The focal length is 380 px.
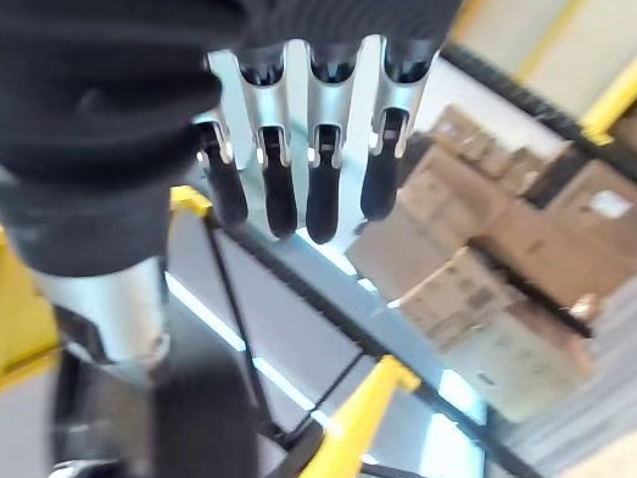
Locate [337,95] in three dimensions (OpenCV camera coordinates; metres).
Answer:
(0.005, -0.041, 0.114)

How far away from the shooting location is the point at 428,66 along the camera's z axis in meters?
0.101

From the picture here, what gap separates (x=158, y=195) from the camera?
2.57 inches

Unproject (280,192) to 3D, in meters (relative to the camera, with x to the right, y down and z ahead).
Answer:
(-0.015, -0.018, 0.153)

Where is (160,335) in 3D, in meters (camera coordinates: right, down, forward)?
(-0.049, 0.030, 0.114)

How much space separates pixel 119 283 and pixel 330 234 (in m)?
0.111

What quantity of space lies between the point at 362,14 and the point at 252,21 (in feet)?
0.072

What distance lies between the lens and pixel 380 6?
73 mm

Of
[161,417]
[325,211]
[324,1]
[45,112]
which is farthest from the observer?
[325,211]

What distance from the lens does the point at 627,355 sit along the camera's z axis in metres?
1.383

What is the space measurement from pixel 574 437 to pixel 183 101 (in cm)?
160.8

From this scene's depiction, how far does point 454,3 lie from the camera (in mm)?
83

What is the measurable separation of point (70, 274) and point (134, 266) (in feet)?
0.037

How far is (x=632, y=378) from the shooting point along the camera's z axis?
4.327ft

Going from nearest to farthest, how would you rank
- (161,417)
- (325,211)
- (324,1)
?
(324,1) → (161,417) → (325,211)

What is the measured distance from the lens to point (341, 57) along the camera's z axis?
89 millimetres

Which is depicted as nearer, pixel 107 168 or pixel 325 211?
pixel 107 168

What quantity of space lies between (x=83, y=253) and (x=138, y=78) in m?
0.034

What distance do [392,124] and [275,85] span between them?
1.69 inches

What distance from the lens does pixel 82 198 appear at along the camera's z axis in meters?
0.055

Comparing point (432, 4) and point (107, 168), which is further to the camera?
point (432, 4)

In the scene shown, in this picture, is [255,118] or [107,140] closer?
[107,140]

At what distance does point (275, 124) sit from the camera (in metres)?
0.125
